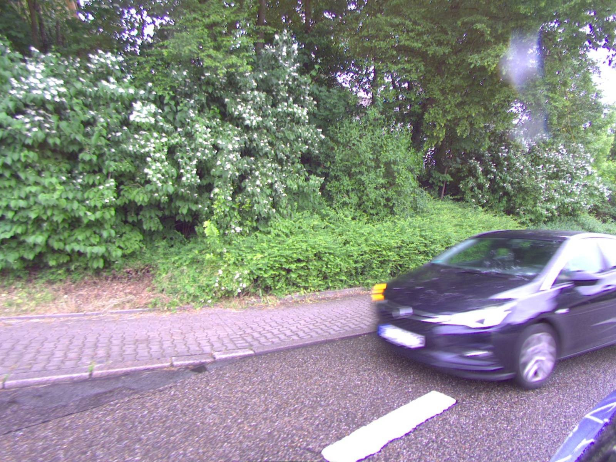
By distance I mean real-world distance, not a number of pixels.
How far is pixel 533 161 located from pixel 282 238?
11.2 m

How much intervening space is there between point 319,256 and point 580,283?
430 cm

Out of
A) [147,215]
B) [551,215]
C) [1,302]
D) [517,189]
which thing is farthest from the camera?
[551,215]

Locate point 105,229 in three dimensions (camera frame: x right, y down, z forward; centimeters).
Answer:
(-320, -3, 589)

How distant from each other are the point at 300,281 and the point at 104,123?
409 cm

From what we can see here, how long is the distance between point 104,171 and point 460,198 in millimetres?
12789

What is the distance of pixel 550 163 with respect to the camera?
41.8 feet

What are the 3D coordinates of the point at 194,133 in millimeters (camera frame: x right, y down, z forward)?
(-1850, -1521, 6108)

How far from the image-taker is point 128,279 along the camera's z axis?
6.32m

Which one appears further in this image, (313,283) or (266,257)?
(313,283)

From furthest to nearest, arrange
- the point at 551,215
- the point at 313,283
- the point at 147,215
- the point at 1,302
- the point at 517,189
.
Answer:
the point at 551,215, the point at 517,189, the point at 313,283, the point at 147,215, the point at 1,302

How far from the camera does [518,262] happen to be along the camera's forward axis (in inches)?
213

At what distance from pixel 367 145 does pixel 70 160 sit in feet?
19.8

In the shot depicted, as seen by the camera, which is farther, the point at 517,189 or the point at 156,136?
the point at 517,189

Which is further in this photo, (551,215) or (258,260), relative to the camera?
(551,215)

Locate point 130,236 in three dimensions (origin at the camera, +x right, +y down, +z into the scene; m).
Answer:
(-3.05, 0.09, 6.41)

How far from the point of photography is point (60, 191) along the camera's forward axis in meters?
5.46

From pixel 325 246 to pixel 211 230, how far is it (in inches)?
84.5

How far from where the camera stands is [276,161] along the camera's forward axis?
7.66 m

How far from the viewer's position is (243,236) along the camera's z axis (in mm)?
6800

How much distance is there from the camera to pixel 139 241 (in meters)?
6.73

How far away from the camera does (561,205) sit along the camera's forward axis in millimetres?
13811

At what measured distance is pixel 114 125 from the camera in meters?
5.98
